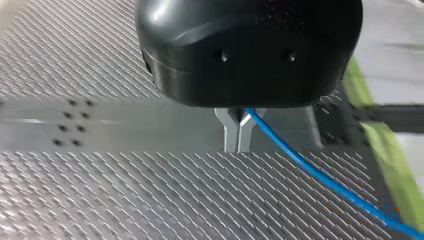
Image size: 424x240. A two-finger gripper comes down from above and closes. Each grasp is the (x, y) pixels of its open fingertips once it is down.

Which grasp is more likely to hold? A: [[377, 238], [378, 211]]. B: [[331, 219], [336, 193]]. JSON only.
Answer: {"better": "A", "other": "misses"}

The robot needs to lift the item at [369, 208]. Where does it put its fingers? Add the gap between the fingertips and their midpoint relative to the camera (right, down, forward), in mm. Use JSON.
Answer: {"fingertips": [[367, 233], [369, 202]], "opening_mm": 49, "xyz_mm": [217, 125, 434]}

